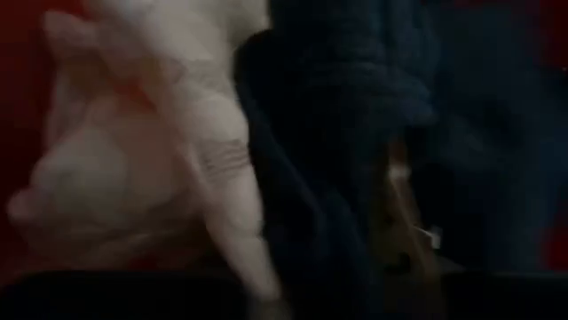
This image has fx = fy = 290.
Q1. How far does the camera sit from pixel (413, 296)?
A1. 5 cm

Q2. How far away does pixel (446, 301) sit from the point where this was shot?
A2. 4 cm

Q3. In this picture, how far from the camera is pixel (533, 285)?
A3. 4 cm

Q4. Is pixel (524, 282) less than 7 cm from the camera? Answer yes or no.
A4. yes

